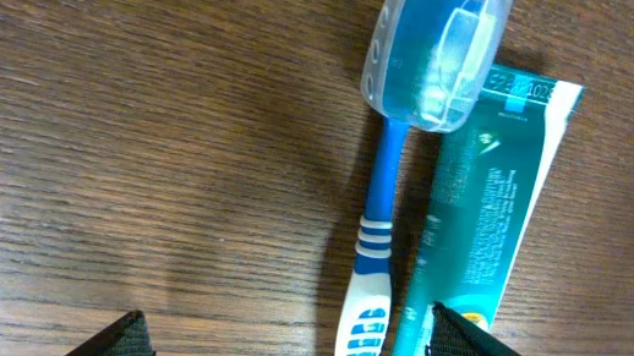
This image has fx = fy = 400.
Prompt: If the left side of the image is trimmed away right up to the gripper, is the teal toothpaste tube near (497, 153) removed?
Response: no

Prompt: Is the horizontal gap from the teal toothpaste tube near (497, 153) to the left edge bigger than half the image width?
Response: yes

